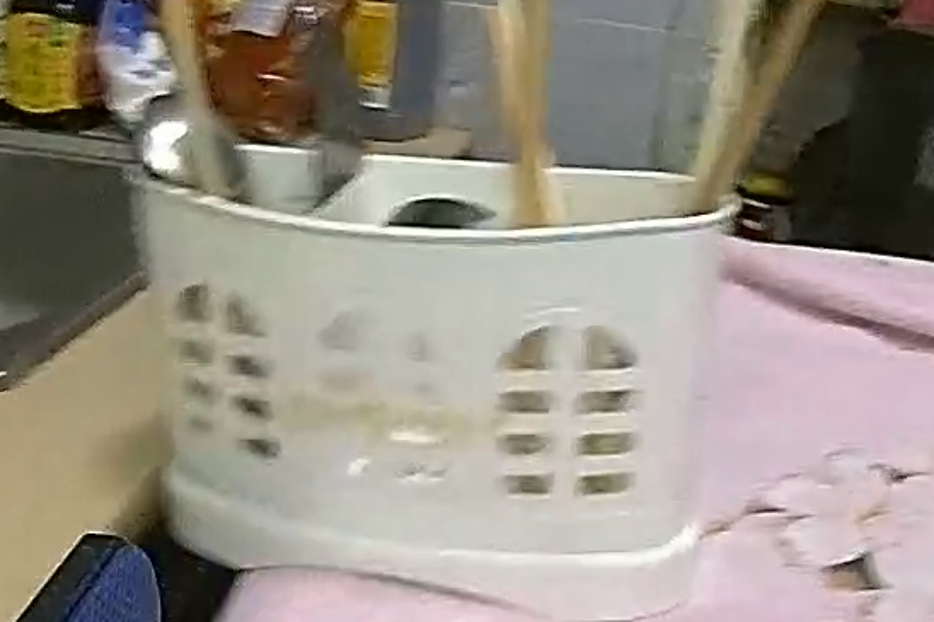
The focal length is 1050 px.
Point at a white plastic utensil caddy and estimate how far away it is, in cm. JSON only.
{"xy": [452, 408], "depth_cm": 29.3}
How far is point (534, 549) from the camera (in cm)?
30.8
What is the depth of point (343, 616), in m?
0.293
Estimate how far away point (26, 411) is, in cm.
36.8
